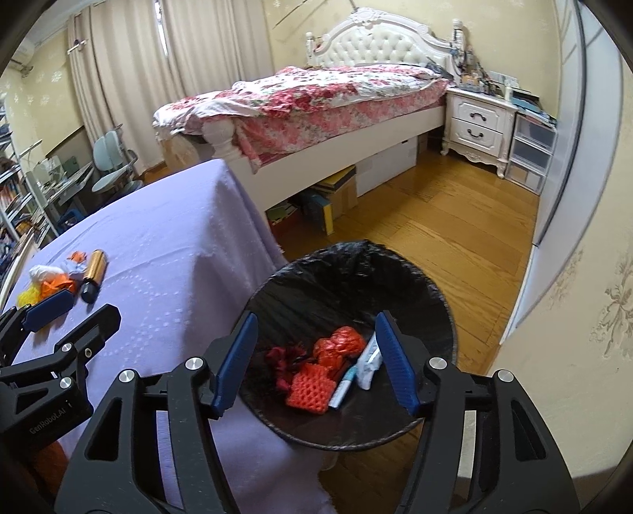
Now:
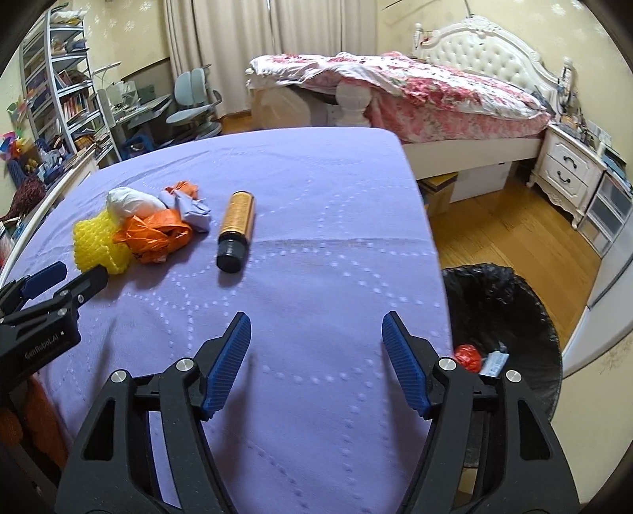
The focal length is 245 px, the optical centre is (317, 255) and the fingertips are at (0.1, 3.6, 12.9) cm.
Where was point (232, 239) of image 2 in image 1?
[87, 282]
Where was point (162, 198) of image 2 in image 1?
[62, 267]
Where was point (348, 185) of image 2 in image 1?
[159, 222]
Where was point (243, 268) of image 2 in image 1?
[95, 299]
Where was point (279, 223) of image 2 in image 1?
[117, 264]
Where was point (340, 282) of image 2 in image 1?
[131, 294]
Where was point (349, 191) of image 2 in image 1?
[157, 227]
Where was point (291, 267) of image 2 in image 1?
[114, 291]
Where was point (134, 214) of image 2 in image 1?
[44, 281]
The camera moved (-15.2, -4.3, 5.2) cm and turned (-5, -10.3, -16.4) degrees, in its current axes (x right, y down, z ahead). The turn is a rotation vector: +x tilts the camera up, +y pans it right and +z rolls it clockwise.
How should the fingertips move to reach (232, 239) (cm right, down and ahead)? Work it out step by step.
Same point in image 1: (87, 282)
Lens distortion: too large to triangulate
Depth ≈ 16.4 cm
Right of the camera ≈ -6.0 cm
Down from the camera ≈ -1.2 cm
Offset = (right, down, depth) - fingertips = (-6.0, -1.2, 16.4) - (0.1, 3.6, 12.9) = (-6.1, -4.8, 3.5) cm
Between the fingers? no
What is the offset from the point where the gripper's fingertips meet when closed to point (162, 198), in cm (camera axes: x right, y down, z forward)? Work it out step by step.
Same point in image 1: (62, 267)
Lens distortion: too large to triangulate
Depth ≈ 20.0 cm
Right of the camera ≈ -15.3 cm
Down from the camera ≈ -5.6 cm
Offset = (right, down, depth) - fingertips = (-15.3, -5.6, 20.0) - (0.1, 3.6, 12.9) = (-15.4, -9.2, 7.1) cm
Between the fingers? no
